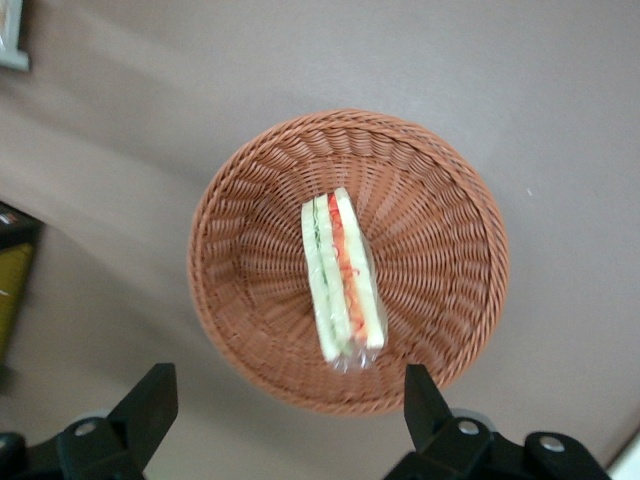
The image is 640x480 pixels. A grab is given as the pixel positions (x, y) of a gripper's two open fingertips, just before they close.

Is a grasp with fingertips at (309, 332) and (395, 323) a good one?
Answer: Yes

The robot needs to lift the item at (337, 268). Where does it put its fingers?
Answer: [[306, 313], [385, 291]]

